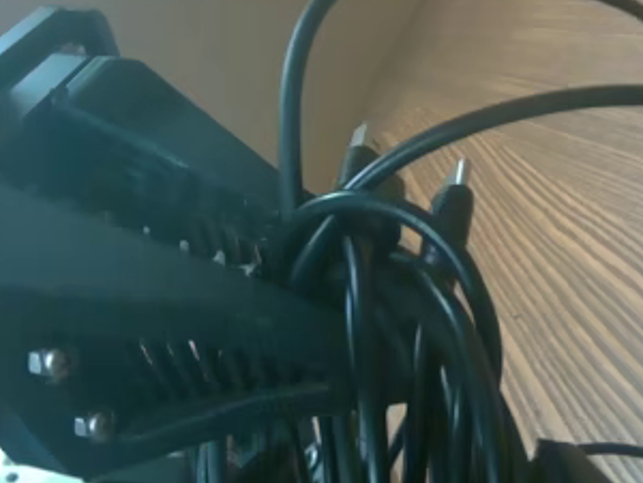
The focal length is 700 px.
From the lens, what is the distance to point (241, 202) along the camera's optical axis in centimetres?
12.9

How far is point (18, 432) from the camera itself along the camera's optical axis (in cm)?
13.3

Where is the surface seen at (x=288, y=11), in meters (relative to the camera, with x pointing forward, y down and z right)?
(0.811, -0.266, -0.035)

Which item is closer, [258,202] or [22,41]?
[258,202]

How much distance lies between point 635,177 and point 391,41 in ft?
1.773

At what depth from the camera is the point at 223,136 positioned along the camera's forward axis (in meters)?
0.136

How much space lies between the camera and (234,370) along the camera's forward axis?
0.409 ft

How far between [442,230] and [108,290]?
5.2cm

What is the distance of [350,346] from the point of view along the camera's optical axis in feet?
0.370

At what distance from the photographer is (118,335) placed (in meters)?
0.114

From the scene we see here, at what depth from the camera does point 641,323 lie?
0.291m

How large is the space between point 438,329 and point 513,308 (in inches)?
11.97

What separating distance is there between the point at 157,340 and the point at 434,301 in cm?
4.4

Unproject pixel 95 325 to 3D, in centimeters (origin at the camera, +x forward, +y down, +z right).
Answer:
(11.3, 1.3, -3.4)

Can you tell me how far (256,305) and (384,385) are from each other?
2.4 cm

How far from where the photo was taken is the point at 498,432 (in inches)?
3.61

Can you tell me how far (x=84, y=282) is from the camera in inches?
4.33

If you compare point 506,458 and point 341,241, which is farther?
point 341,241

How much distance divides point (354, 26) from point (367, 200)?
0.747 m

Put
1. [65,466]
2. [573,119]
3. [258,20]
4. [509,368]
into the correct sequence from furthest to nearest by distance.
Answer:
[258,20] → [573,119] → [509,368] → [65,466]

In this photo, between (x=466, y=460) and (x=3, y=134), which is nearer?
(x=466, y=460)

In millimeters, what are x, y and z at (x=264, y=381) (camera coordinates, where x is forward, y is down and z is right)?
(125, 24, -9)

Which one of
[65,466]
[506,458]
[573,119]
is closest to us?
[506,458]
